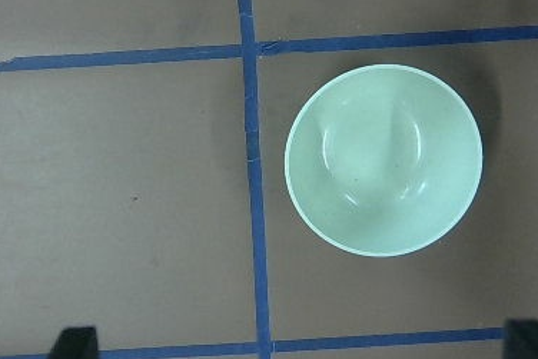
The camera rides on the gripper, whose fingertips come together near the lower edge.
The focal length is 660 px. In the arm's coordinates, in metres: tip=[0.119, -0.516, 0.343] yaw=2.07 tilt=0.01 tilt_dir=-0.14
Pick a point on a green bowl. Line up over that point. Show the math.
Green bowl: pixel (382, 145)
Where the gripper would land: (267, 129)
Offset right in the image ~ 0.086 m
Offset up in the image ~ -0.013 m
Image right, in the arm's axes = (cos(yaw), sin(yaw)) = (cos(2.07), sin(2.07)) = (-0.479, 0.878)
Image up, in the arm's axes = (-sin(yaw), cos(yaw)) = (-0.878, -0.479)
Move = offset right * image right + offset up * image up = 0.086 * (-0.479, 0.878) + (-0.013) * (-0.878, -0.479) = (-0.030, 0.082) m
Target = tip + move = (0.119, -0.516) + (-0.030, 0.082) = (0.089, -0.434) m
Length of the move = sqrt((-0.030)**2 + 0.082**2) = 0.087 m
Already lined up (within 0.02 m)? 0.087 >= 0.02, so no
